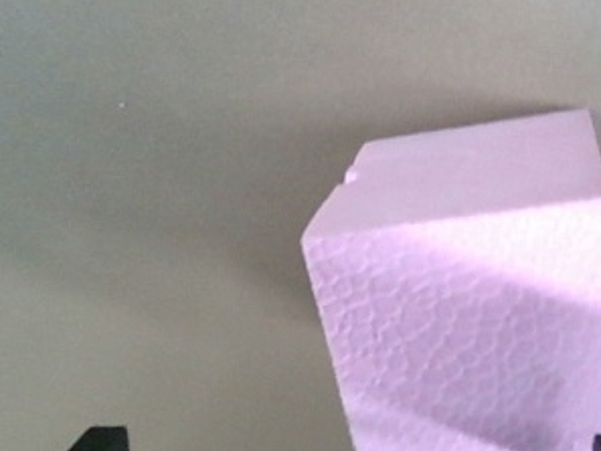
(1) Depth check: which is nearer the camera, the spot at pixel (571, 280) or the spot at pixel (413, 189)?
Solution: The spot at pixel (571, 280)
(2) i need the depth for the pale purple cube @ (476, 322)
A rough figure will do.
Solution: 144 millimetres
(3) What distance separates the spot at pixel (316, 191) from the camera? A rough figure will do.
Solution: 217 millimetres
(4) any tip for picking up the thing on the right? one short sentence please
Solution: grip it gently on two opposite sides so you don't dent it.
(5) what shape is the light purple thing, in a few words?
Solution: blocky, with a notched corner
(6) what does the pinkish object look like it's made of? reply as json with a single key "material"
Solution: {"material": "foam"}
